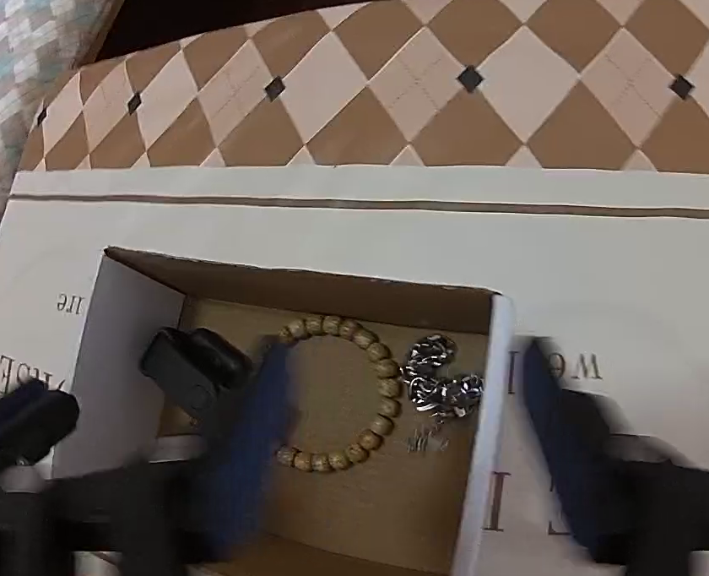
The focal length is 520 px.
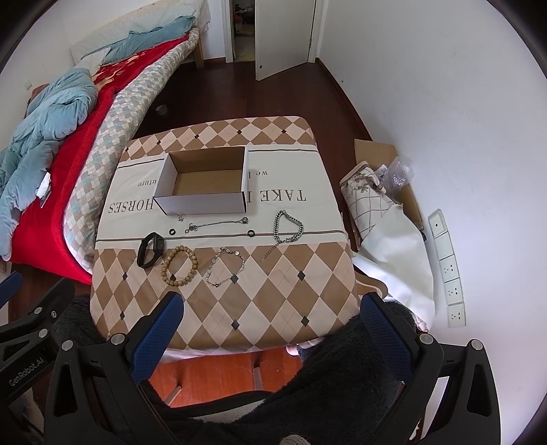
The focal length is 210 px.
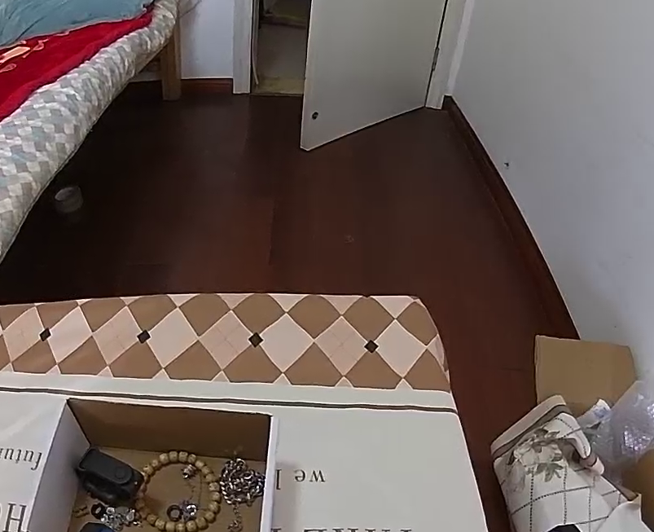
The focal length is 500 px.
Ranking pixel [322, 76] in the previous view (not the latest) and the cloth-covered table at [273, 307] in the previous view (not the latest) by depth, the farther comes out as pixel [322, 76] in the previous view (not the latest).
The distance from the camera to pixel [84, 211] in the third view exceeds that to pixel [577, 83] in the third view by 28.9 cm.
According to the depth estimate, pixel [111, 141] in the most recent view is 181.8 cm from the camera.
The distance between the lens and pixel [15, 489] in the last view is 36.0 cm.
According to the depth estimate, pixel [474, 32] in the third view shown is 191.2 cm from the camera.
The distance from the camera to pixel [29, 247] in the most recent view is 130.9 cm.
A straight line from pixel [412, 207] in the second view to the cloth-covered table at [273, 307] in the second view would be 77.3 cm long.
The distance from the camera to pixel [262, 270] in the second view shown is 38.2 cm.
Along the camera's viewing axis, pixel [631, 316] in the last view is 91.0 cm out.
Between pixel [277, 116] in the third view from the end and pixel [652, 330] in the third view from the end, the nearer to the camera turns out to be pixel [652, 330] in the third view from the end.
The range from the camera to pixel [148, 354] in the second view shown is 6.5 cm.
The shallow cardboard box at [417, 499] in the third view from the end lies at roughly 22.4 cm from the camera.
